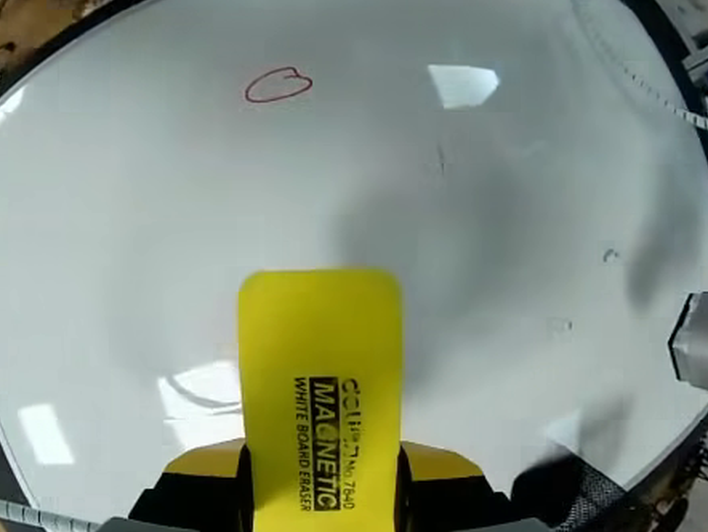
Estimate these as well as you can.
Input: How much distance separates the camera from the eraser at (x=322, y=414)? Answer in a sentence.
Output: The estimated depth of the eraser at (x=322, y=414) from the camera is 0.09 m.
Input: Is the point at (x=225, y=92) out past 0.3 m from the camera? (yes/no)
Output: No.
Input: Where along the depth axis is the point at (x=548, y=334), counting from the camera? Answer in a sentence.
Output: In this image, the depth of the point at (x=548, y=334) is roughly 0.20 m.
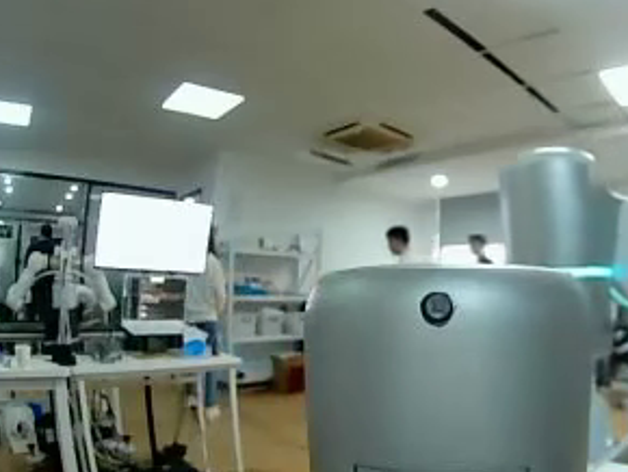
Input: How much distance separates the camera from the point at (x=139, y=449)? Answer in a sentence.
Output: The estimated depth of the point at (x=139, y=449) from the camera is 2.58 m.
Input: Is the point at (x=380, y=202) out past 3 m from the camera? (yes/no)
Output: Yes.
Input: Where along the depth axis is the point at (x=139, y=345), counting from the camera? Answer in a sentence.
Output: In this image, the depth of the point at (x=139, y=345) is roughly 2.11 m.
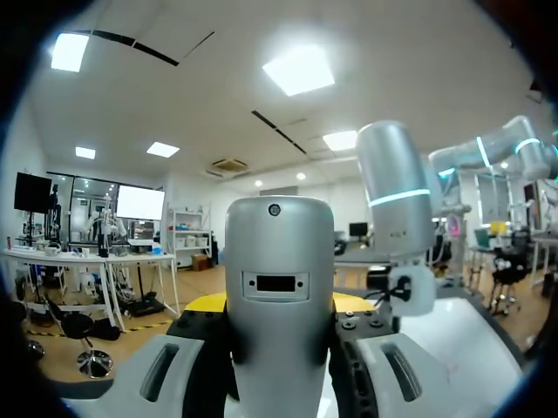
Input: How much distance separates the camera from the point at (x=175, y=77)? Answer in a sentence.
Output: The estimated depth of the point at (x=175, y=77) from the camera is 1.36 m.
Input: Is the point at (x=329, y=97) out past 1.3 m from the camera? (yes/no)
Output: Yes.
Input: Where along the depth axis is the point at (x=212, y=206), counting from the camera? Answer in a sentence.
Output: In this image, the depth of the point at (x=212, y=206) is roughly 5.14 m.
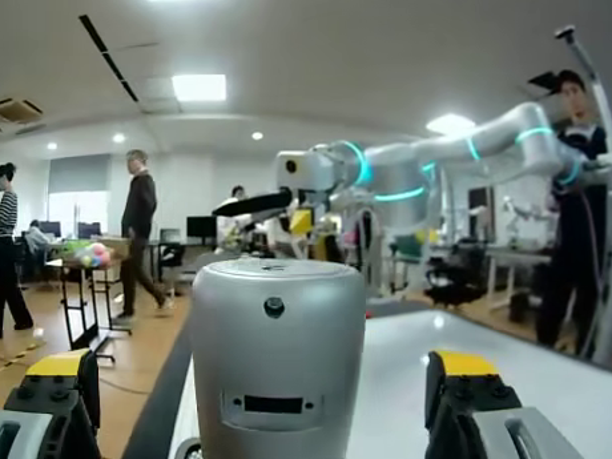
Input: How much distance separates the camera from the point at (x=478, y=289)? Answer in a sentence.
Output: The estimated depth of the point at (x=478, y=289) from the camera is 2.34 m.
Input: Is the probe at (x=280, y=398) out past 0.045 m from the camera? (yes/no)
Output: Yes.
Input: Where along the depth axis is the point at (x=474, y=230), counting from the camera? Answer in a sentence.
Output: In this image, the depth of the point at (x=474, y=230) is roughly 4.36 m.
